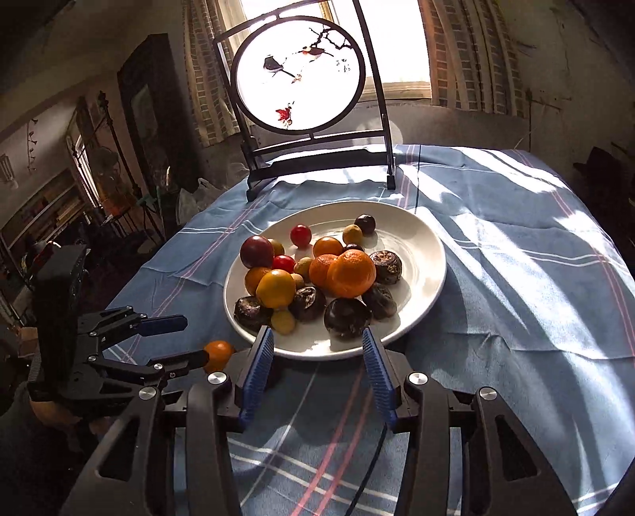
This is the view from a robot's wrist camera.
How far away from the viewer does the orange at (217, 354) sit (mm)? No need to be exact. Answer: That's 209 mm.
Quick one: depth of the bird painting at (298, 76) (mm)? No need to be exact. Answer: Close to 409 mm.
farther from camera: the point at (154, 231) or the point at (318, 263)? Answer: The point at (154, 231), by depth.
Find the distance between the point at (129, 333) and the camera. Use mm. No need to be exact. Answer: The camera is 185 mm from the point at (129, 333).
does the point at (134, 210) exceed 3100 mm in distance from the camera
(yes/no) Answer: No
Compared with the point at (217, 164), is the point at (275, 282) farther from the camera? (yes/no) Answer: No
